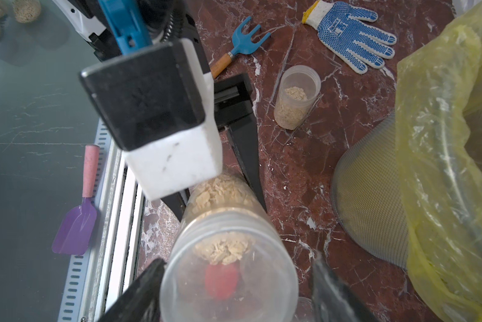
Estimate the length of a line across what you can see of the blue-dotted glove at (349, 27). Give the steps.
Physical span: about 20.0 cm
Endpoints: (322, 1), (383, 61)
Apparent span = sqrt((383 - 322)^2 + (61 - 1)^2) = 86 px
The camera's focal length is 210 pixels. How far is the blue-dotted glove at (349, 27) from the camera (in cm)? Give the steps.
Distance = focal length * physical span / apparent span = 210 * 20.0 / 86 = 48.8 cm
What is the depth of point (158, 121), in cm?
6.5
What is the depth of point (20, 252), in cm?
42.2
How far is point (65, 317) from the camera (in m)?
0.388
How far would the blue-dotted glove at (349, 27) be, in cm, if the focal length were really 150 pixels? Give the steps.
Distance = focal length * physical span / apparent span = 150 * 20.0 / 86 = 34.9 cm
